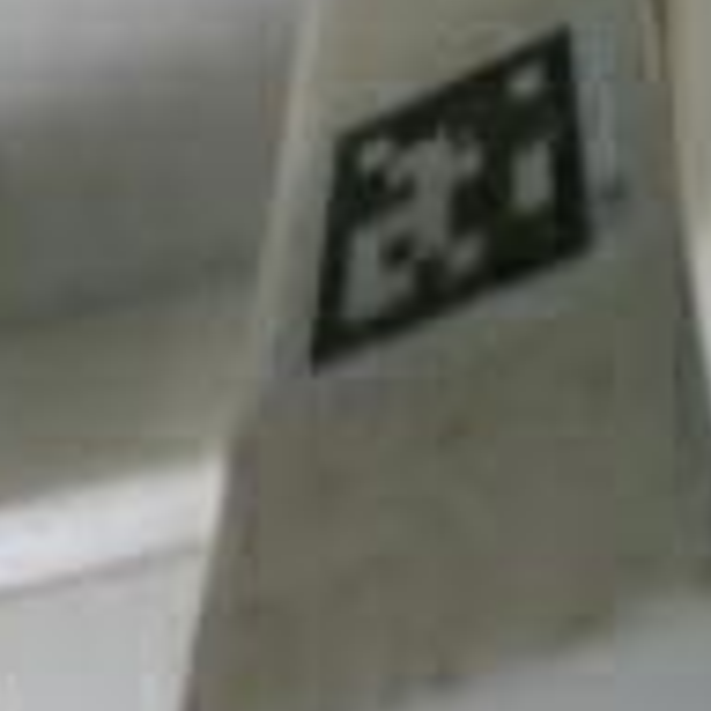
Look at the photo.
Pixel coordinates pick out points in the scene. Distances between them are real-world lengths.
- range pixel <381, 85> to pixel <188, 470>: 4.8 cm
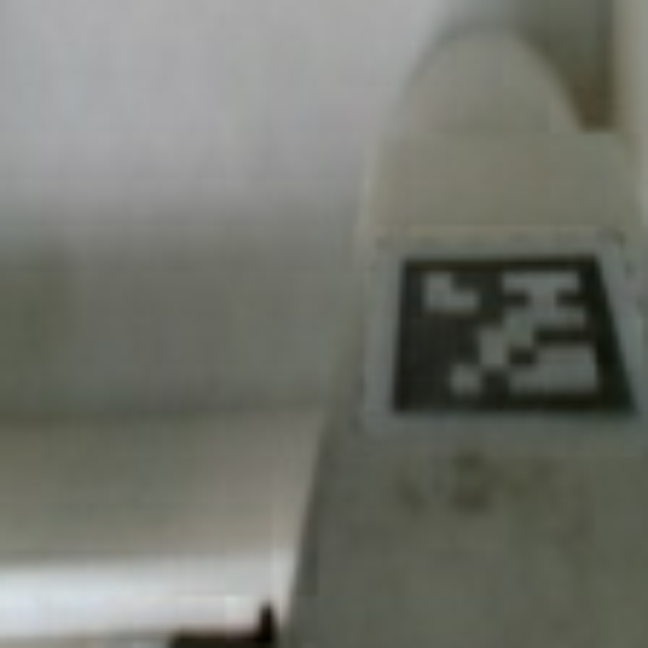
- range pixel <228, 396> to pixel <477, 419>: 8.2 cm
